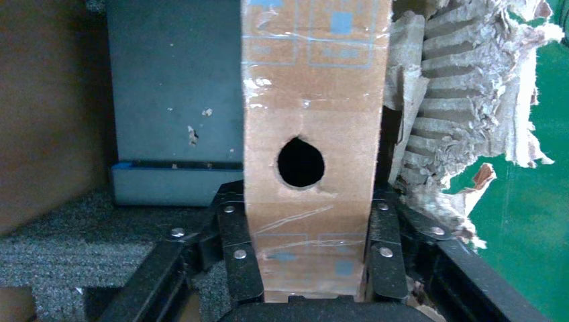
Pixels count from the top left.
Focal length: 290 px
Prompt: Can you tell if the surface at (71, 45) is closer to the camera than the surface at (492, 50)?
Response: no

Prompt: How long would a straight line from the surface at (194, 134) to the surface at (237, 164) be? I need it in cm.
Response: Roughly 4.1 cm.

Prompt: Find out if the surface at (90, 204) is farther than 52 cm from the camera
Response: no

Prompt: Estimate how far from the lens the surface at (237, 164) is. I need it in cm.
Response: Maybe 23.4 cm.

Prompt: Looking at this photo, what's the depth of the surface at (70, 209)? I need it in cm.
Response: Close to 21.2 cm.

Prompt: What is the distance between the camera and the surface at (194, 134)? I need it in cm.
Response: Its depth is about 22.8 cm.

